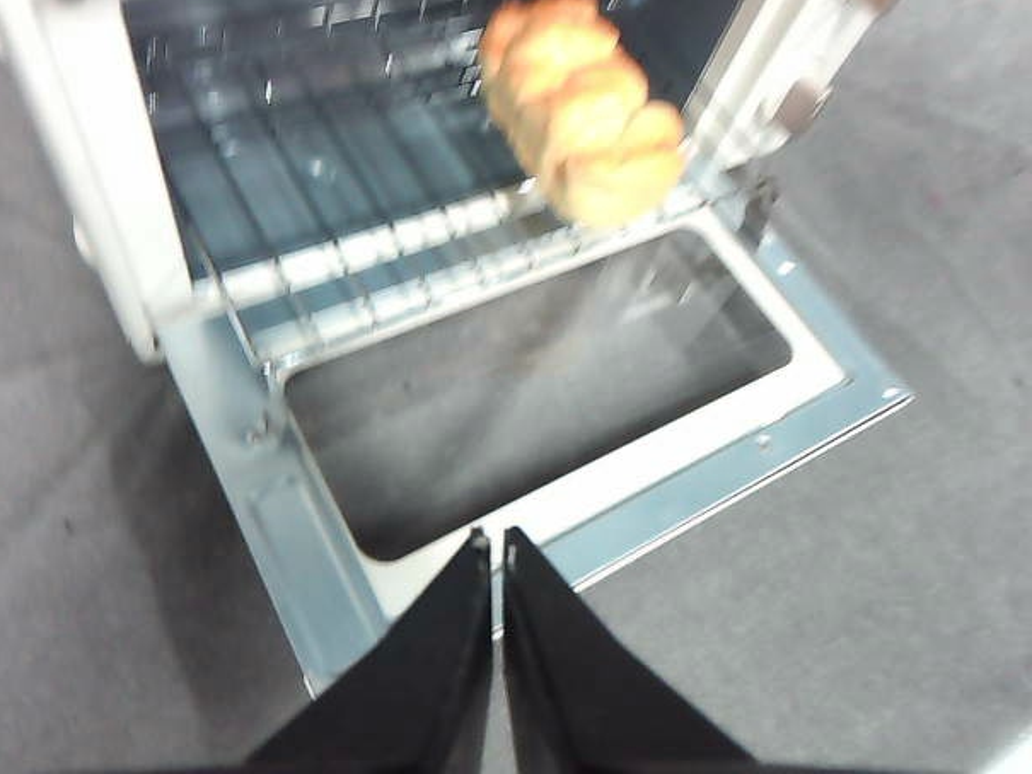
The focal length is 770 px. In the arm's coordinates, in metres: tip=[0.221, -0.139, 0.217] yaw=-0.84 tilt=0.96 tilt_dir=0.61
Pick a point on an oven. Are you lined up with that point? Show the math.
Oven: at (411, 357)
Spot straight below the gripper: (414, 726)
Offset right in the image ≈ -0.012 m
Offset up in the image ≈ 0.161 m
Image right, in the arm's axes = (cos(yaw), sin(yaw)) = (cos(-0.84), sin(-0.84)) = (0.667, -0.745)
Image up, in the arm's axes = (-sin(yaw), cos(yaw)) = (0.745, 0.667)
Move = offset right × image right + offset up × image up = -0.012 × (0.667, -0.745) + 0.161 × (0.745, 0.667) = (0.112, 0.116) m
Goal = tip + move = (0.221, -0.139) + (0.112, 0.116) = (0.333, -0.023) m
Distance to move = √(0.112² + 0.116²) = 0.161 m
Lined up (within 0.02 m)? 0.161 ≥ 0.02, so no
